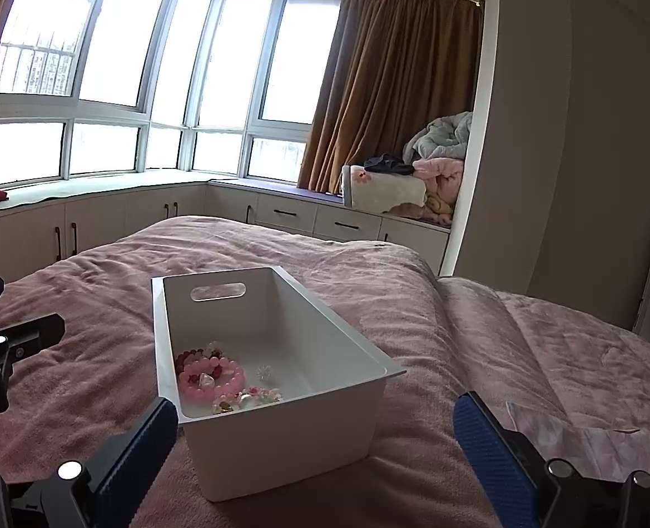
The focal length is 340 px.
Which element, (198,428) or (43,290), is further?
(43,290)

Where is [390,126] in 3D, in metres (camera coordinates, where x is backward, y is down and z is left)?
(-2.158, -0.933, -0.438)

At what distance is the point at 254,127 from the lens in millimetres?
2429

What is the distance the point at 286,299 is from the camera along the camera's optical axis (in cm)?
43.8

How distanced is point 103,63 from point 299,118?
145.6cm

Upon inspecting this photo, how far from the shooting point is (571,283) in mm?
1411

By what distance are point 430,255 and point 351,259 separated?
1119mm

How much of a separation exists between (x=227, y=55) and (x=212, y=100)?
0.417m

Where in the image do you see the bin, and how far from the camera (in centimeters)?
(284,429), 21.8 centimeters

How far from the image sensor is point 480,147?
1.338 m

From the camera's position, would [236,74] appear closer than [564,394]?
No

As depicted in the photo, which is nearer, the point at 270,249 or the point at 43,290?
the point at 43,290

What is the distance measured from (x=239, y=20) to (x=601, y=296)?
321.5cm

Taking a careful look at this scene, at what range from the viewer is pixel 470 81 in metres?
1.968

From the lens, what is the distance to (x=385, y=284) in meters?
0.624

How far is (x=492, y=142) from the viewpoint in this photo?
4.241 ft

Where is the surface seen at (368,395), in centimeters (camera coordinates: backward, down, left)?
(-24.7, 10.0, -3.4)

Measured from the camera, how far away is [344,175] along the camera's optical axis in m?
1.810
